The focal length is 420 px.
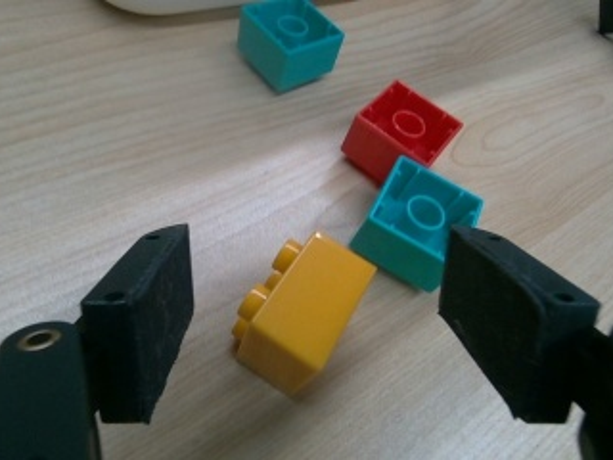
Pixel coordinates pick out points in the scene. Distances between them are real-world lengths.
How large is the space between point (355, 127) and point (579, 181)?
0.119 metres

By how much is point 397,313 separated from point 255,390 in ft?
0.174

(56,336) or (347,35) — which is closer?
(56,336)

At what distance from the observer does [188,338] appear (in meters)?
0.117

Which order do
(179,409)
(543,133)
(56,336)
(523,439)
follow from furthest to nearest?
(543,133) → (523,439) → (179,409) → (56,336)

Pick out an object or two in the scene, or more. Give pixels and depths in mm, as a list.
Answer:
- red plastic brick (401, 131): 153 mm
- small orange-yellow plastic building brick (303, 311): 98 mm
- teal plastic brick (416, 221): 133 mm

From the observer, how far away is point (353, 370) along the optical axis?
0.410ft

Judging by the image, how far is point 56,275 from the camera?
115 millimetres

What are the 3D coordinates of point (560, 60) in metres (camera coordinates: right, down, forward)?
(0.150, -0.101, 0.256)

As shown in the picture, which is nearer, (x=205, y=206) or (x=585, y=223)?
(x=205, y=206)

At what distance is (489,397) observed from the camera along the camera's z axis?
0.132 metres

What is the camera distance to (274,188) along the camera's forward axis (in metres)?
0.152

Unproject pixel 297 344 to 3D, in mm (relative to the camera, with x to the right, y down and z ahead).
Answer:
(-2, 26, 94)

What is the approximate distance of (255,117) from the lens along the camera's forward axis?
0.168m

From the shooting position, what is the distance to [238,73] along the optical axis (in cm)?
17.9

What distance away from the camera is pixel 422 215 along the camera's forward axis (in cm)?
14.2

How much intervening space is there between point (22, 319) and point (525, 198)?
0.630ft

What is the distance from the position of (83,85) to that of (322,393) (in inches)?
5.57
